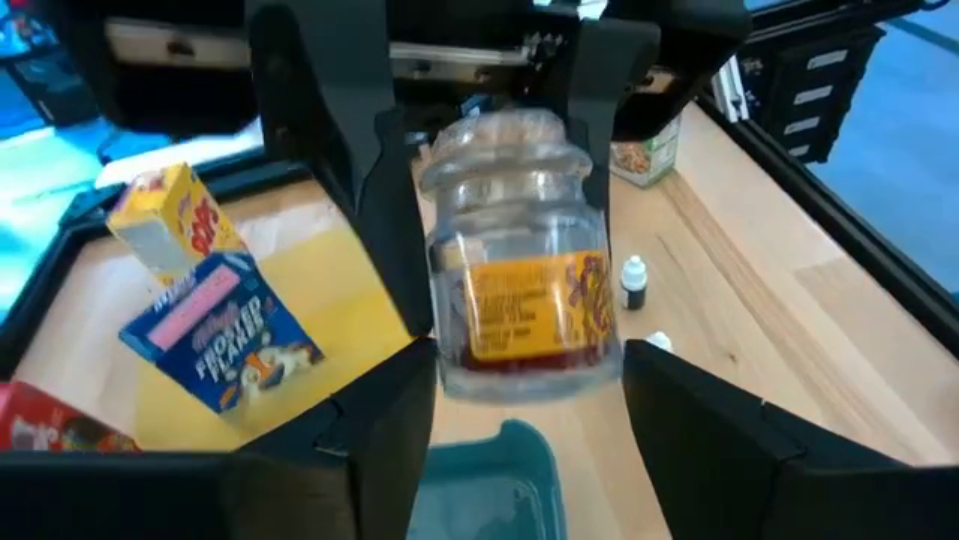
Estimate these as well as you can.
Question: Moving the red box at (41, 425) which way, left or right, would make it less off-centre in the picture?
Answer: Right.

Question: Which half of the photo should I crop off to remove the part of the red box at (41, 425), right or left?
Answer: Left.

